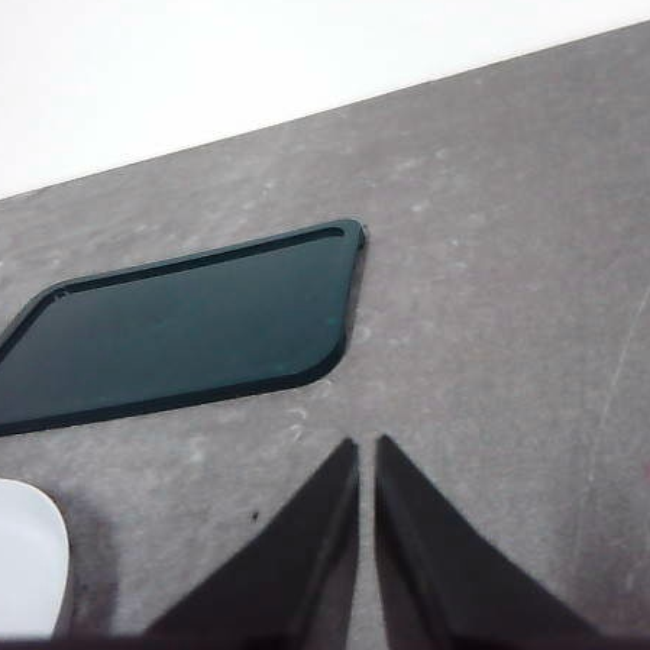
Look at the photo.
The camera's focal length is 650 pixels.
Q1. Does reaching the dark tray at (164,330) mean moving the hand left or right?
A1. Left

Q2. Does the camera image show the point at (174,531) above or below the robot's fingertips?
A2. Below

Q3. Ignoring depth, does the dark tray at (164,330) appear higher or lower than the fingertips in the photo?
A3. Higher

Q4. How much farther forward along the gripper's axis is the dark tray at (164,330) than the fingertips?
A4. 10.8 in

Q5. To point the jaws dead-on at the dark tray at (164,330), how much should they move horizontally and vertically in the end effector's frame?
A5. 5.0 in to the left, 3.7 in down

